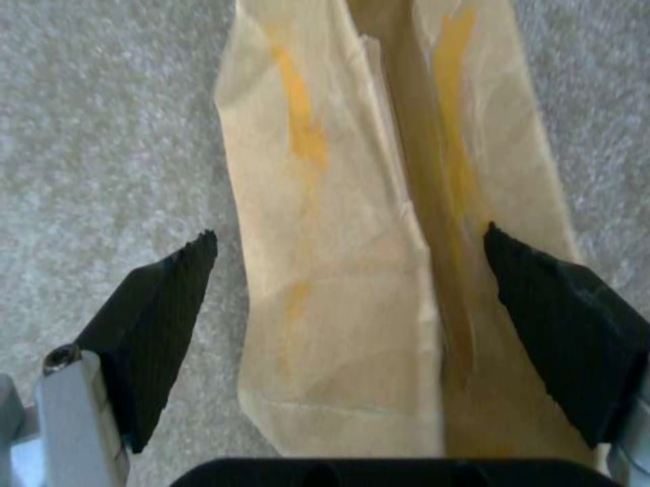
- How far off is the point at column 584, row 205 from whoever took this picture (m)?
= 0.162
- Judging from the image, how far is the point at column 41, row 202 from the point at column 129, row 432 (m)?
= 0.207
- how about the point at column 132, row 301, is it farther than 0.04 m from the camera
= Yep.
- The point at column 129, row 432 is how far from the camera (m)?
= 0.073
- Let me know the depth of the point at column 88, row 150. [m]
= 0.214
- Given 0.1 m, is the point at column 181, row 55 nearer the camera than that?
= Nope.
